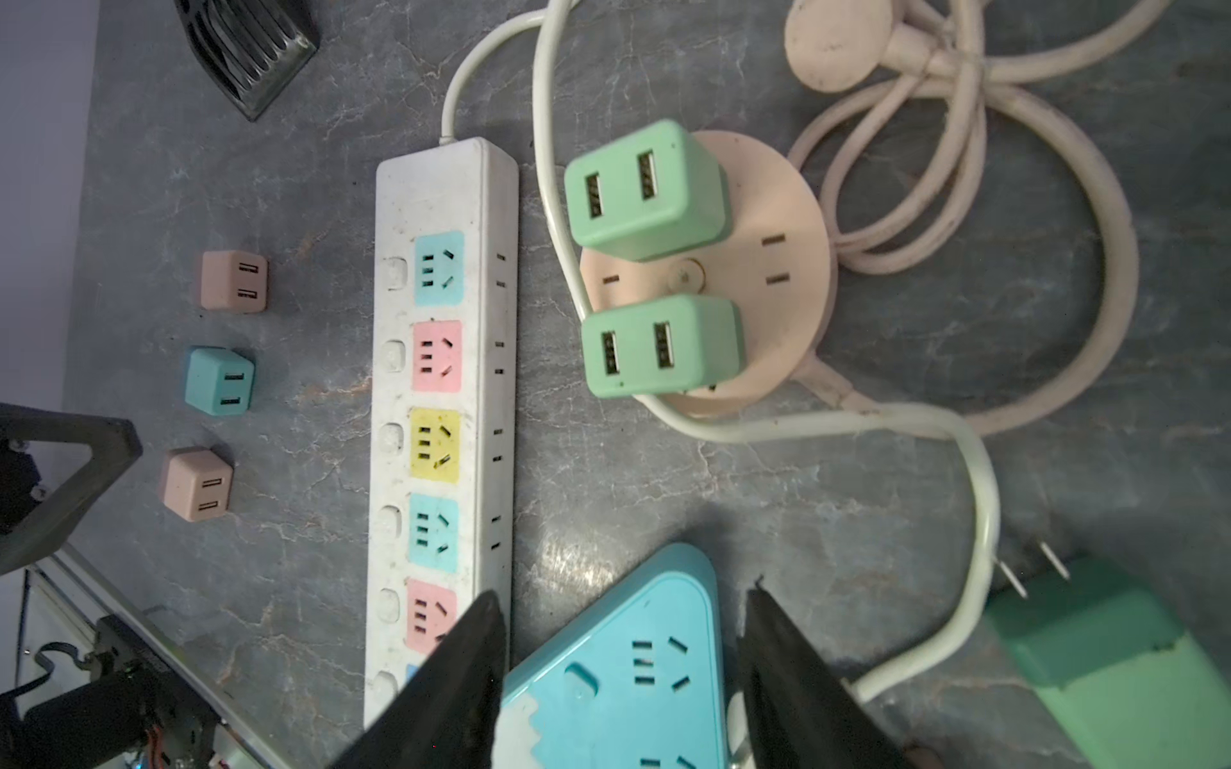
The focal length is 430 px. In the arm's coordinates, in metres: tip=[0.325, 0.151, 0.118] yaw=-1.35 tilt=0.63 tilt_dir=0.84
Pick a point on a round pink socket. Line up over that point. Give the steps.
Round pink socket: pixel (792, 319)
Spot straight below the gripper: (713, 507)
Error right in the picture ≈ 0.034 m
Error up in the picture ≈ 0.071 m
Picture right, in the arm's axes = (cos(yaw), sin(yaw)) = (cos(-1.35), sin(-1.35)) = (0.219, -0.976)
Picture up, in the arm's axes = (-sin(yaw), cos(yaw)) = (0.976, 0.219)
Move = error right * picture right + error up * picture up = 0.034 * (0.219, -0.976) + 0.071 * (0.976, 0.219) = (0.077, -0.018) m
New position = tip + move = (0.325, 0.151) + (0.077, -0.018) = (0.402, 0.133) m
Distance to move = sqrt(0.077^2 + (-0.018)^2) = 0.079 m
Lined up already (within 0.02 m)? 0.079 >= 0.02, so no
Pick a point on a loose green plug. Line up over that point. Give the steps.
Loose green plug: pixel (1098, 639)
Spot straight below the gripper: (713, 507)
Error right in the picture ≈ 0.116 m
Error up in the picture ≈ -0.020 m
Picture right, in the arm's axes = (cos(yaw), sin(yaw)) = (cos(-1.35), sin(-1.35)) = (0.219, -0.976)
Picture up, in the arm's axes = (-sin(yaw), cos(yaw)) = (0.976, 0.219)
Move = error right * picture right + error up * picture up = 0.116 * (0.219, -0.976) + (-0.020) * (0.976, 0.219) = (0.006, -0.118) m
New position = tip + move = (0.325, 0.151) + (0.006, -0.118) = (0.331, 0.033) m
Distance to move = sqrt(0.006^2 + (-0.118)^2) = 0.118 m
Lined up already (within 0.02 m)? 0.118 >= 0.02, so no
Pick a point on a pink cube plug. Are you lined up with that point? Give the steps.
Pink cube plug: pixel (233, 279)
Spot straight below the gripper: (713, 507)
Error right in the picture ≈ -0.339 m
Error up in the picture ≈ 0.122 m
Picture right, in the arm's axes = (cos(yaw), sin(yaw)) = (cos(-1.35), sin(-1.35)) = (0.219, -0.976)
Picture up, in the arm's axes = (-sin(yaw), cos(yaw)) = (0.976, 0.219)
Move = error right * picture right + error up * picture up = -0.339 * (0.219, -0.976) + 0.122 * (0.976, 0.219) = (0.045, 0.358) m
New position = tip + move = (0.325, 0.151) + (0.045, 0.358) = (0.370, 0.509) m
Distance to move = sqrt(0.045^2 + 0.358^2) = 0.361 m
Lined up (within 0.02 m)? 0.361 >= 0.02, so no
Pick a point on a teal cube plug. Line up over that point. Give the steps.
Teal cube plug: pixel (220, 380)
Spot straight below the gripper: (713, 507)
Error right in the picture ≈ -0.357 m
Error up in the picture ≈ 0.056 m
Picture right, in the arm's axes = (cos(yaw), sin(yaw)) = (cos(-1.35), sin(-1.35)) = (0.219, -0.976)
Picture up, in the arm's axes = (-sin(yaw), cos(yaw)) = (0.976, 0.219)
Move = error right * picture right + error up * picture up = -0.357 * (0.219, -0.976) + 0.056 * (0.976, 0.219) = (-0.024, 0.361) m
New position = tip + move = (0.325, 0.151) + (-0.024, 0.361) = (0.301, 0.512) m
Distance to move = sqrt((-0.024)^2 + 0.361^2) = 0.362 m
Lined up already (within 0.02 m)? 0.362 >= 0.02, so no
